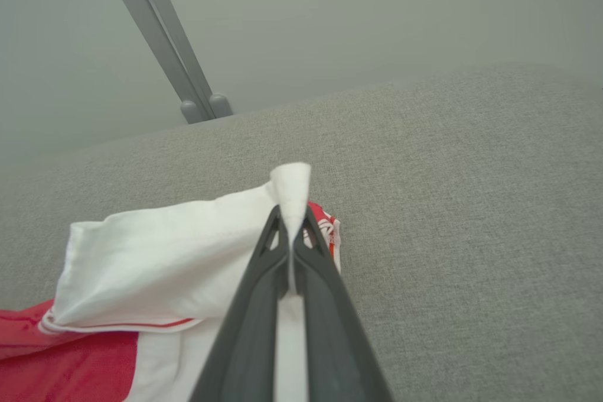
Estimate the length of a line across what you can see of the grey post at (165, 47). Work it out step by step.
Physical size: about 7.7 cm
Endpoints: (153, 54), (187, 36)
Apparent size = sqrt((187 - 153)^2 + (54 - 36)^2) = 38 px
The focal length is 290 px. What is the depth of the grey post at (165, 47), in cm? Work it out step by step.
Depth = focal length * physical size / apparent size = 290 * 7.7 / 38 = 58.8 cm
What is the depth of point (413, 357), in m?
0.164
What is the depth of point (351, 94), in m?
0.337
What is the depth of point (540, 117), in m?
0.260
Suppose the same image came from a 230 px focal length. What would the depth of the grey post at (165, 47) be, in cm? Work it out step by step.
Depth = focal length * physical size / apparent size = 230 * 7.7 / 38 = 46.6 cm
